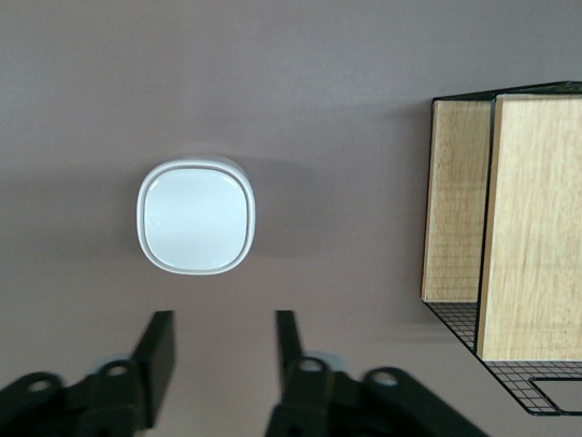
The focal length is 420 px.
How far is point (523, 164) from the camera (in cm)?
42.9
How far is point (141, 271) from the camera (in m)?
0.613
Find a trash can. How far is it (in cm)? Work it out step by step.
Position in the image: (196, 216)
Edges: (137, 217), (255, 217)
Size in the image = 255 - 137 = 118 px
Actual size ~ 13.2 cm
Distance from the camera = focal length * actual size / size in the image = 420 * 13.2 / 118 = 47.0 cm
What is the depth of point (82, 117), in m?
0.580
